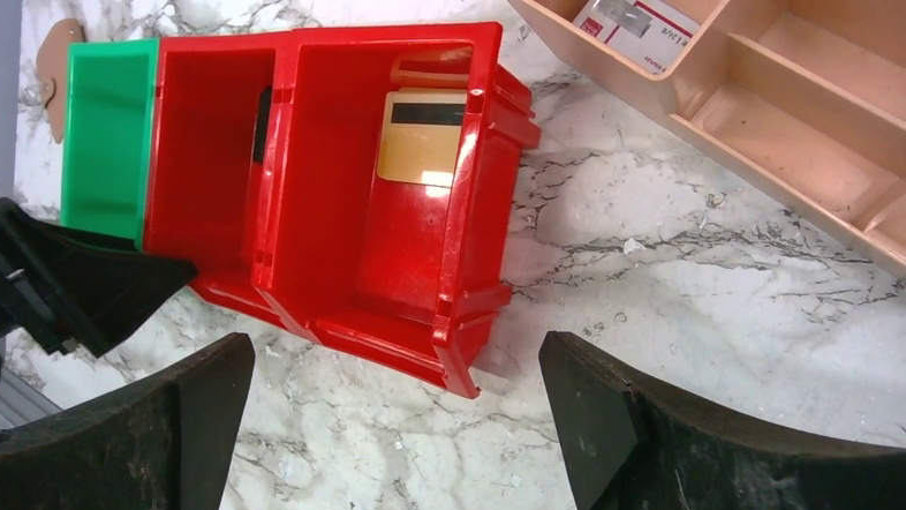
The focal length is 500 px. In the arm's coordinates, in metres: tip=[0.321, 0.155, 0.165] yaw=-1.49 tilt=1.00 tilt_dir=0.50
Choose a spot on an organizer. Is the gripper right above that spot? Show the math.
Organizer: pixel (778, 95)
Where the gripper would land: (550, 313)
Offset right in the picture ≈ 0.103 m
Offset up in the picture ≈ 0.092 m
Picture right, in the arm's axes = (cos(yaw), sin(yaw)) = (cos(-1.49), sin(-1.49)) = (0.081, -0.997)
Picture up, in the arm's axes = (-sin(yaw), cos(yaw)) = (0.997, 0.081)
Move = offset right × picture right + offset up × picture up = 0.103 × (0.081, -0.997) + 0.092 × (0.997, 0.081) = (0.100, -0.095) m
Target = tip + move = (0.321, 0.155) + (0.100, -0.095) = (0.421, 0.060) m
Distance to move = √(0.100² + (-0.095)²) = 0.138 m
Lined up (within 0.02 m)? 0.138 ≥ 0.02, so no
